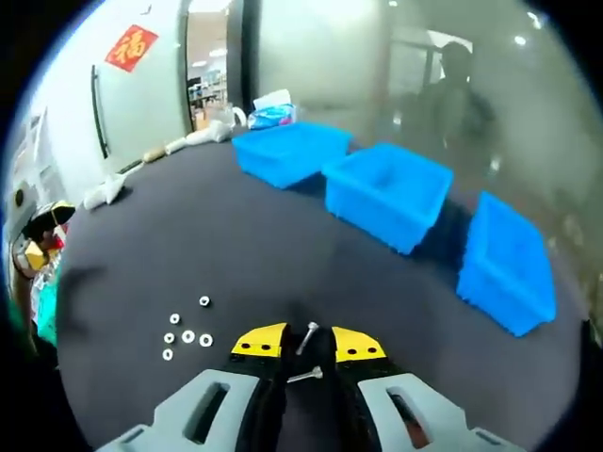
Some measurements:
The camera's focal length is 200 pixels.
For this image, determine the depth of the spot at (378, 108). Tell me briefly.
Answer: Estimated at 375mm.
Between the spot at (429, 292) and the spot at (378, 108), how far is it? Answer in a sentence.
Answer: I'd say 408mm.
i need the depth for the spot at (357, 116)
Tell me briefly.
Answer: Close to 421mm.
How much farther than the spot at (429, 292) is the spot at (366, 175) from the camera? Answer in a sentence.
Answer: It's 106mm farther away.
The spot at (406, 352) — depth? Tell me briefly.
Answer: Around 113mm.
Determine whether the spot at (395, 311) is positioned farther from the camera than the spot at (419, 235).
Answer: no
